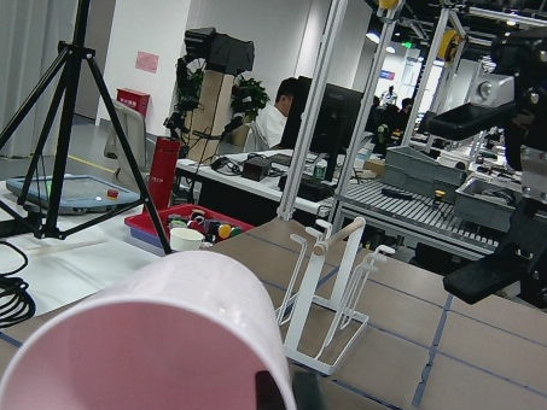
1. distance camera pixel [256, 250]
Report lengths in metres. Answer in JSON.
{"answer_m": 1.23}
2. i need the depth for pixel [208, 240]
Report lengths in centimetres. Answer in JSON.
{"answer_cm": 137}
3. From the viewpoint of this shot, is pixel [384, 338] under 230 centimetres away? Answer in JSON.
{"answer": true}
